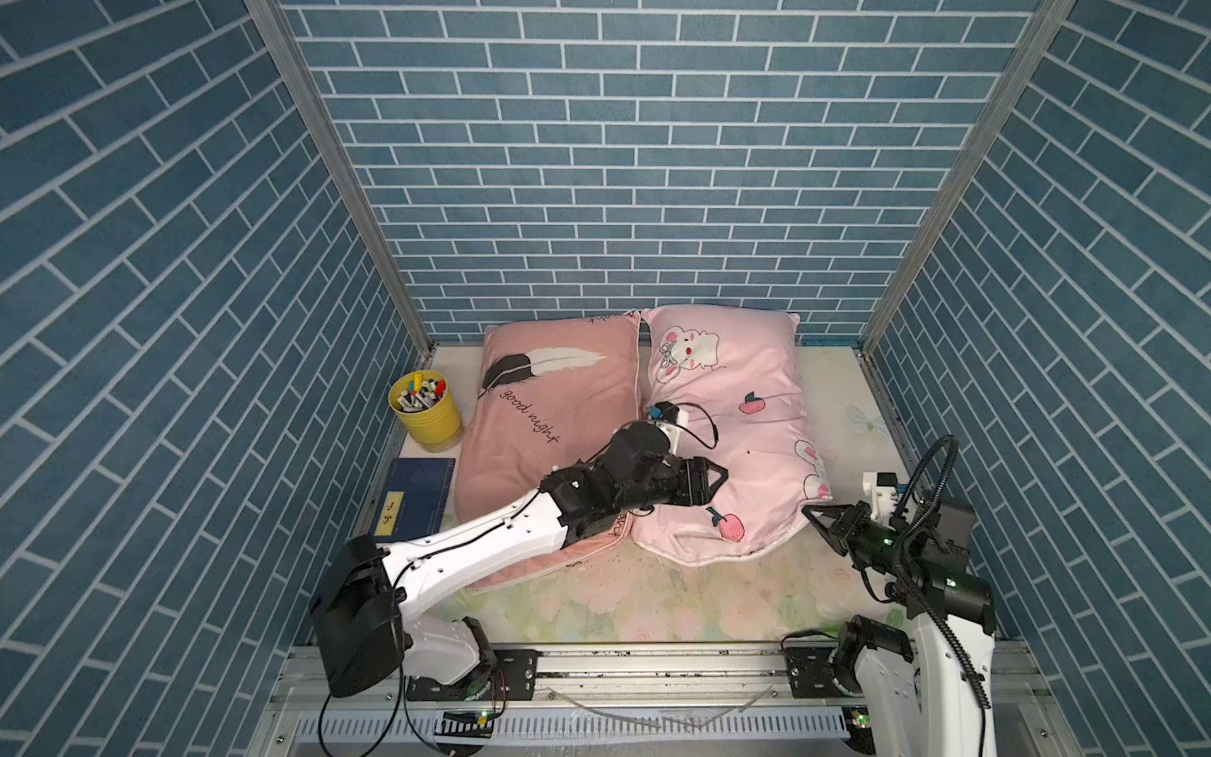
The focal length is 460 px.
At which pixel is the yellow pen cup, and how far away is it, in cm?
(422, 399), 94.5 cm
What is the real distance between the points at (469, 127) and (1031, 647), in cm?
133.5
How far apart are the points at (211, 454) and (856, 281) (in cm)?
126.8
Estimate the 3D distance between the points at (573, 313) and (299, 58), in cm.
68.2
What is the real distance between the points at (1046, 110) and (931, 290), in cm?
35.8
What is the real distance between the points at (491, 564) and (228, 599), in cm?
46.6
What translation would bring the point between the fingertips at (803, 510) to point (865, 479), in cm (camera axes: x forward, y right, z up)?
-2.9, 8.6, 5.5
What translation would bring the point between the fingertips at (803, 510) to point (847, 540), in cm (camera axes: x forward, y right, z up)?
-10.6, 2.1, -1.4
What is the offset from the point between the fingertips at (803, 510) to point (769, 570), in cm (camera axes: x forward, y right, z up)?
10.1, -2.5, -13.8
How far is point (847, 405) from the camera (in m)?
1.113
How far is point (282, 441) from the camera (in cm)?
74.9
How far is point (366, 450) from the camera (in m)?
1.007
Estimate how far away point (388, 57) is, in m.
0.770
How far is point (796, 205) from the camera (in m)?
0.976
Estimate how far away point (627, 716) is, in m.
0.719
